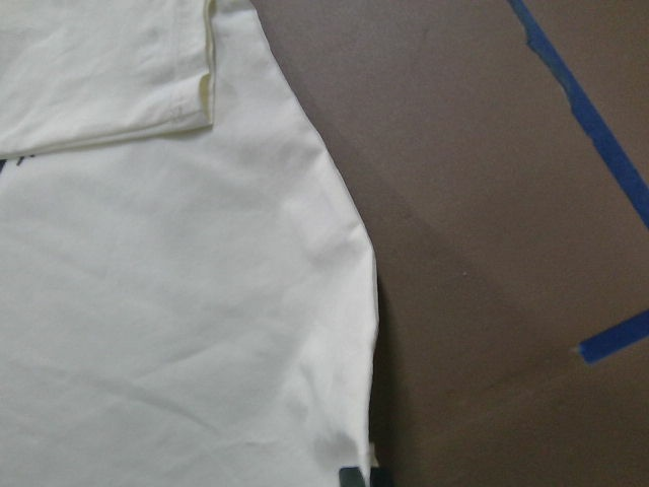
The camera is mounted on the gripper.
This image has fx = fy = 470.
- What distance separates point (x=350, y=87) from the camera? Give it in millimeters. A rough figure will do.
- approximately 246 mm
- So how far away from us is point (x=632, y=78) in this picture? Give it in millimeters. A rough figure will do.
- approximately 221 mm
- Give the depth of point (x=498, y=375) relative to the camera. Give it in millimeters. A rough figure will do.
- approximately 215 mm
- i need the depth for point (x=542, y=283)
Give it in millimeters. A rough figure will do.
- approximately 217 mm
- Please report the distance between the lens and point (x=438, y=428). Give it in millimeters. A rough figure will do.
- approximately 216 mm
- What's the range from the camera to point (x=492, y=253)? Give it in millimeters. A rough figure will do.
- approximately 222 mm
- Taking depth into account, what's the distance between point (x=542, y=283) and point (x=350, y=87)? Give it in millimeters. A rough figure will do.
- approximately 136 mm
